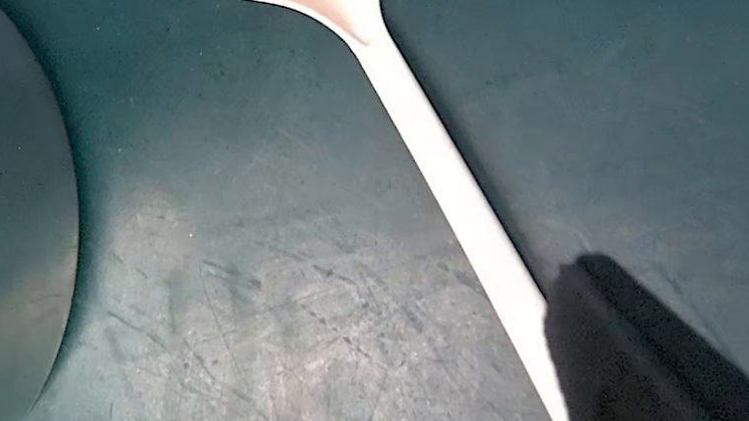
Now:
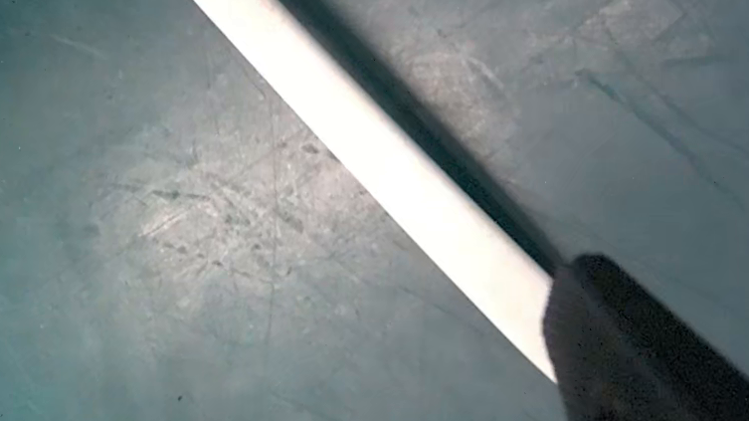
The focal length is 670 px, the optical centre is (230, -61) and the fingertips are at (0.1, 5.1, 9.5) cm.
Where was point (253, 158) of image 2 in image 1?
[397, 261]
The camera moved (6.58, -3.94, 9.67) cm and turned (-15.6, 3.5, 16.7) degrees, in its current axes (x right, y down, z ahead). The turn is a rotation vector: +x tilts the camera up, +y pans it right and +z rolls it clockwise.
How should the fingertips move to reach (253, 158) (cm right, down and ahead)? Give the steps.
Match in image 1: (397, 261)
Lens distortion: small, but non-square pixels can throw off triangulation
Estimated depth ≈ 20.4 cm
Right of the camera ≈ 0.7 cm
Down from the camera ≈ 6.2 cm
Offset = (right, down, depth) - fingertips = (0.7, 6.2, 20.4) - (0.1, 5.1, 9.5) = (0.6, 1.1, 10.9) cm
Between the fingers? no
